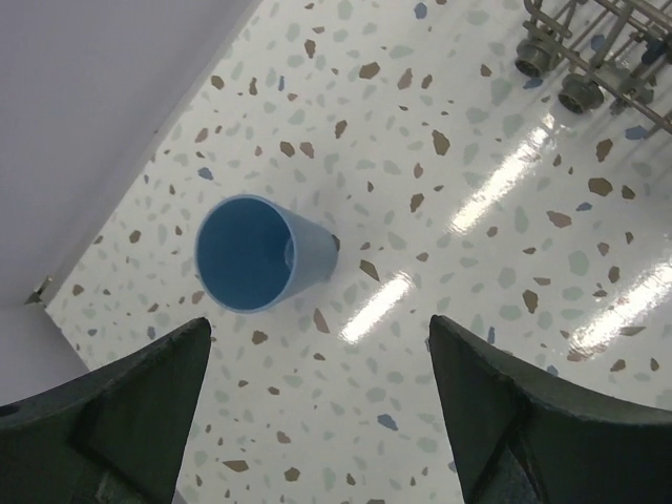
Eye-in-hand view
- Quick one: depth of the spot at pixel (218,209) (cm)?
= 30.8
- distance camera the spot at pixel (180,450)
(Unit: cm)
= 11.9
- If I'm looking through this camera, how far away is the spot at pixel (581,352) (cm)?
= 34.4
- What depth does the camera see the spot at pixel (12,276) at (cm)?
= 51.3
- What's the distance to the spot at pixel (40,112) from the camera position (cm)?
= 38.9
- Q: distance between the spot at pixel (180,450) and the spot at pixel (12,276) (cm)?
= 54.3
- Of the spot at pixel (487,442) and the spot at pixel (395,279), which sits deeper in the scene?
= spot at pixel (395,279)
